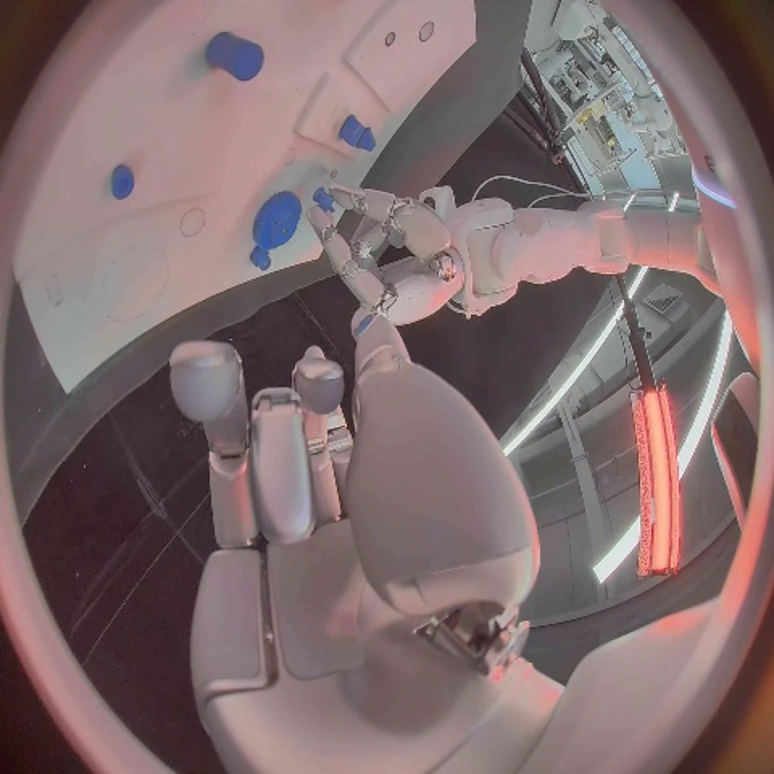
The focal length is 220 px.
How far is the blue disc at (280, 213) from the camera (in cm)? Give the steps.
Real size ≈ 5.9 cm
Endpoints: (263, 248), (291, 192)
Apparent size = √((291 - 263)² + (248 - 192)²) = 63 px
Depth = focal length × real size / apparent size = 220 × 5.9 / 63 = 20.6 cm
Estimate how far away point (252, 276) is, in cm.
25.3
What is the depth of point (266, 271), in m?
0.276
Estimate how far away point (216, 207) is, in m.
0.133
